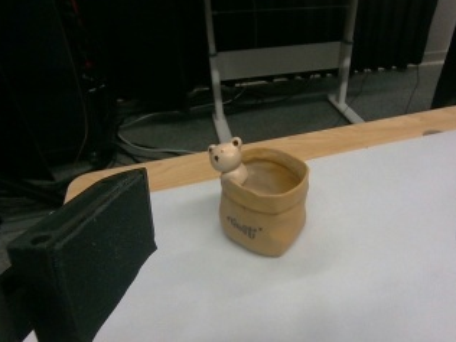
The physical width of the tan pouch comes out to 0.074 m.
